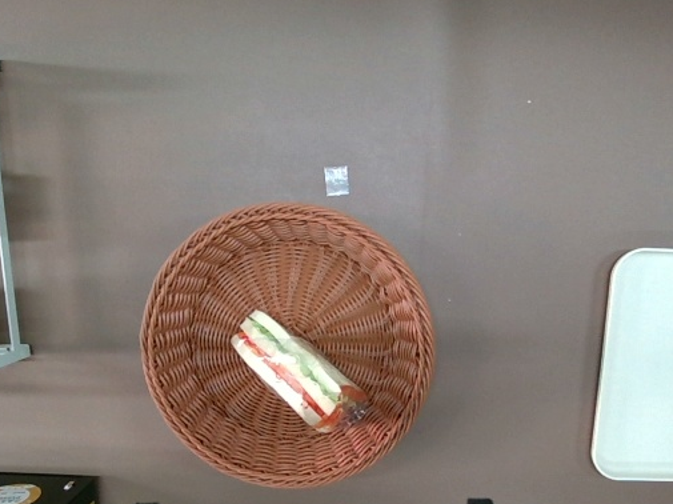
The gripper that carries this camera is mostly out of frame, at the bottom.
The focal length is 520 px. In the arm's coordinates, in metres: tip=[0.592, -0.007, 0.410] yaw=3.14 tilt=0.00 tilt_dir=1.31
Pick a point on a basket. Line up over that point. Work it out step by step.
Basket: pixel (299, 263)
Where the gripper would land: (336, 304)
Gap right in the image ≈ -0.039 m
Gap up in the image ≈ 0.044 m
Image right, in the arm's axes = (cos(yaw), sin(yaw)) = (cos(3.14), sin(3.14)) = (-1.000, 0.002)
Image up, in the arm's axes = (-sin(yaw), cos(yaw)) = (-0.002, -1.000)
Move = gap right × image right + gap up × image up = -0.039 × (-1.000, 0.002) + 0.044 × (-0.002, -1.000) = (0.039, -0.044) m
Target = tip + move = (0.592, -0.007) + (0.039, -0.044) = (0.631, -0.051) m
Distance to move = √(0.039² + (-0.044)²) = 0.059 m
Lined up to begin with (within 0.02 m)? 0.059 ≥ 0.02, so no
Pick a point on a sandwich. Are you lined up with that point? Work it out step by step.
Sandwich: pixel (296, 371)
Where the gripper would land: (336, 304)
Gap right in the image ≈ -0.037 m
Gap up in the image ≈ -0.051 m
Image right, in the arm's axes = (cos(yaw), sin(yaw)) = (cos(3.14), sin(3.14)) = (-1.000, 0.002)
Image up, in the arm's axes = (-sin(yaw), cos(yaw)) = (-0.002, -1.000)
Move = gap right × image right + gap up × image up = -0.037 × (-1.000, 0.002) + (-0.051) × (-0.002, -1.000) = (0.037, 0.051) m
Target = tip + move = (0.592, -0.007) + (0.037, 0.051) = (0.629, 0.044) m
Distance to move = √(0.037² + 0.051²) = 0.063 m
Lined up (within 0.02 m)? 0.063 ≥ 0.02, so no
